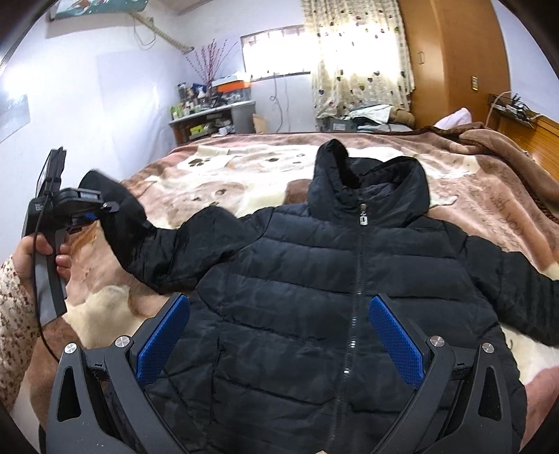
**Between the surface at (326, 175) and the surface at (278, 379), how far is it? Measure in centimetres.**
~39.2 centimetres

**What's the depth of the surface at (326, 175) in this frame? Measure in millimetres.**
~444 millimetres

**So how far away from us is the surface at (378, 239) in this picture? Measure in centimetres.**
~33.0 centimetres

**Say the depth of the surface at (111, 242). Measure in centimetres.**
~28.6 centimetres

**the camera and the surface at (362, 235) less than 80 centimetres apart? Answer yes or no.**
yes

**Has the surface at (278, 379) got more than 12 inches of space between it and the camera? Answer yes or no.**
no

